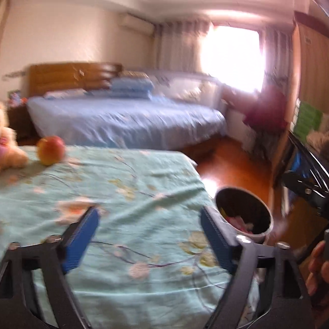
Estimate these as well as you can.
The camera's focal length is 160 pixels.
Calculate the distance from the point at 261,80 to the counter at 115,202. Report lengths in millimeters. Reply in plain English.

Straight-line distance, the point at 261,80 to the counter at 115,202: 2692 millimeters.

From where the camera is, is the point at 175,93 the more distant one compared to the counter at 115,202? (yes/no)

Yes

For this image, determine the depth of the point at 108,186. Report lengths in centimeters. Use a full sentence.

The distance from the camera to the point at 108,186 is 34.2 centimeters.

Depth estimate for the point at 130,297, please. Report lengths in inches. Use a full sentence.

The point at 130,297 lies at roughly 5.7 inches from the camera.

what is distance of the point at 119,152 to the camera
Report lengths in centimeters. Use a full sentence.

The point at 119,152 is at a depth of 49.0 centimeters.

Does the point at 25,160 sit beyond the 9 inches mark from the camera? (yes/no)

Yes

